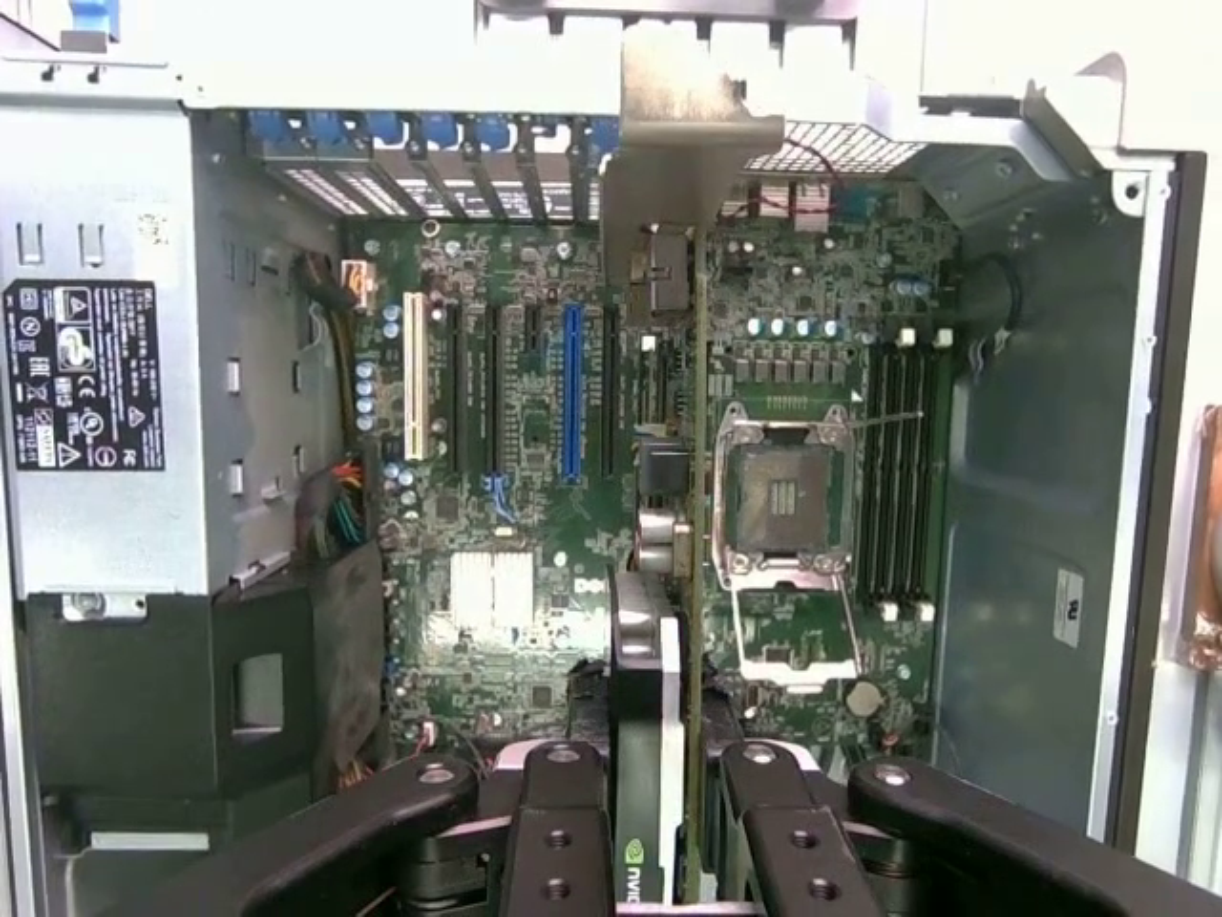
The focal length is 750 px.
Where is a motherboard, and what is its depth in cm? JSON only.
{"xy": [495, 593], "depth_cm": 40.6}
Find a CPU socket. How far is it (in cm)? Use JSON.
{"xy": [783, 499], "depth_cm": 40.8}
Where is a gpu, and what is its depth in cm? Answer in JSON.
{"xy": [652, 709], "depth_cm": 12.6}
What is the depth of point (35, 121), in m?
0.241
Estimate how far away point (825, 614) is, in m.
0.416
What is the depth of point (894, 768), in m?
0.101
